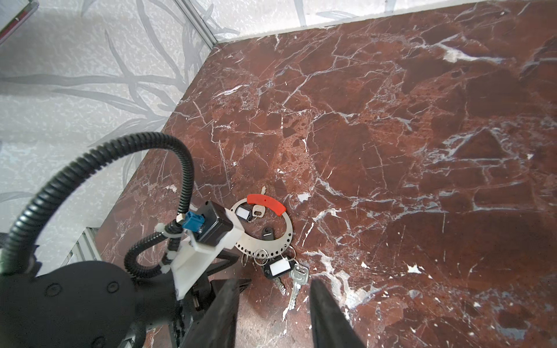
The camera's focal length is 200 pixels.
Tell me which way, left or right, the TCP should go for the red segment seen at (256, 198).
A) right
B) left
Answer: B
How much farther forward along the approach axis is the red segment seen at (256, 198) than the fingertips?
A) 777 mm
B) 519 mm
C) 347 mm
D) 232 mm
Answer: D
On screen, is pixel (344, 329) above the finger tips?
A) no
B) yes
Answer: A
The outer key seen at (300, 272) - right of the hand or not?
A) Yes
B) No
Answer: A
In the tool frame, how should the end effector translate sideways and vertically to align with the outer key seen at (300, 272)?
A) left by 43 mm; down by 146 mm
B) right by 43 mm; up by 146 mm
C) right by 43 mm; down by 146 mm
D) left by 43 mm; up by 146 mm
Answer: C
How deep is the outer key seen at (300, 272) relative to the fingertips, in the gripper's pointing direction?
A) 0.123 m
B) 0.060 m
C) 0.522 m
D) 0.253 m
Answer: A
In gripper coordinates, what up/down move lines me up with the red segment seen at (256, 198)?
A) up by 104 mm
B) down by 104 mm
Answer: B
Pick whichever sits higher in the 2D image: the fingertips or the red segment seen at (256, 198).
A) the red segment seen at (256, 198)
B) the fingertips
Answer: A
